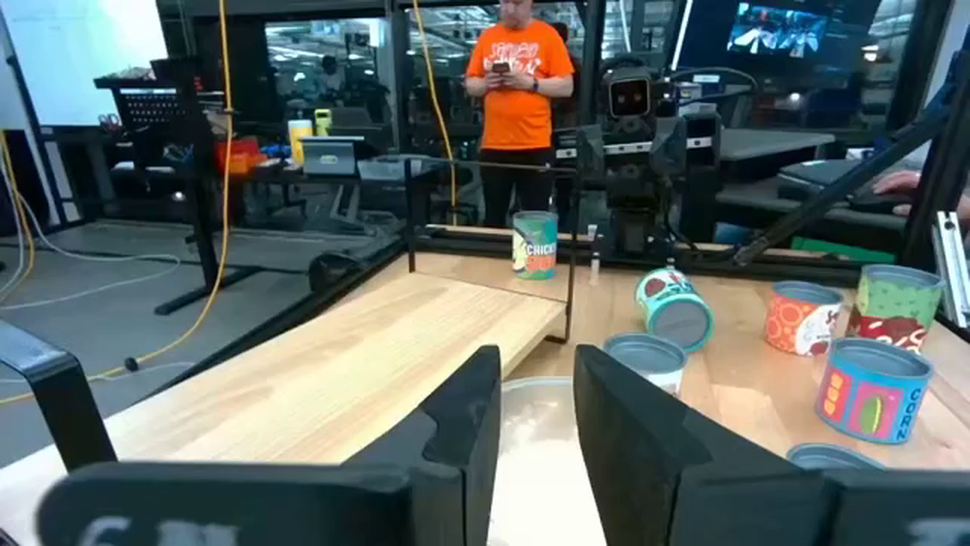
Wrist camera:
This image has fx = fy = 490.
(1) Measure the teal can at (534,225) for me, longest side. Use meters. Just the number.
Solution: 0.10
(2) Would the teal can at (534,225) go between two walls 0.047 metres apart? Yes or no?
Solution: no
